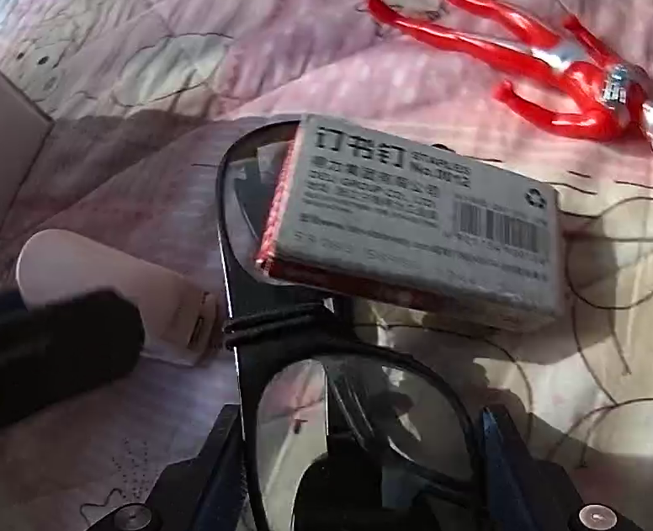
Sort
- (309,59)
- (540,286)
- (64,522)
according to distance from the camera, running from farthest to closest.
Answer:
(309,59)
(64,522)
(540,286)

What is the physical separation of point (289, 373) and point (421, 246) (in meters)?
0.043

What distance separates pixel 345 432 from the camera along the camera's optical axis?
116 mm

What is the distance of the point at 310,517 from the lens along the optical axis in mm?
110

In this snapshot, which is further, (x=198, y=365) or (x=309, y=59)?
(x=309, y=59)

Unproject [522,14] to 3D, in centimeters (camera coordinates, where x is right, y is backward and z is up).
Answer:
(6.5, -15.4, 8.7)

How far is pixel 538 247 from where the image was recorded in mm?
116

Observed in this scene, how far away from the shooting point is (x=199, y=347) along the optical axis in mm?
147

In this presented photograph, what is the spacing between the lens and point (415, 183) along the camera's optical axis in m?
0.114

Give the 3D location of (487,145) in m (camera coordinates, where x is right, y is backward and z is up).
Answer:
(0.049, -0.151, 0.037)

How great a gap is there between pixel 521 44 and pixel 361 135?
80 millimetres

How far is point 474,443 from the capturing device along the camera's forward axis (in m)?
0.111

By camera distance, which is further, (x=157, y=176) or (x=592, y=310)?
(x=157, y=176)

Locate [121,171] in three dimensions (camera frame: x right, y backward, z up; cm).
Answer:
(-8.3, -19.6, 3.8)

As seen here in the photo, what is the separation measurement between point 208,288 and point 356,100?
3.15 inches

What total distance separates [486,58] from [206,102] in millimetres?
108

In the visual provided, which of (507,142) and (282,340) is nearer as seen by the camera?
(282,340)

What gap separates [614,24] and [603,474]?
154 millimetres

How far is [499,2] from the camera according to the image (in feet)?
0.530

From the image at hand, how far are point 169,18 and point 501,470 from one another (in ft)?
0.812

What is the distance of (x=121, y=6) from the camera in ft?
0.854

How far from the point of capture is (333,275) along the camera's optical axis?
0.108 m

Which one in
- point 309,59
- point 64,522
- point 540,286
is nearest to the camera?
point 540,286
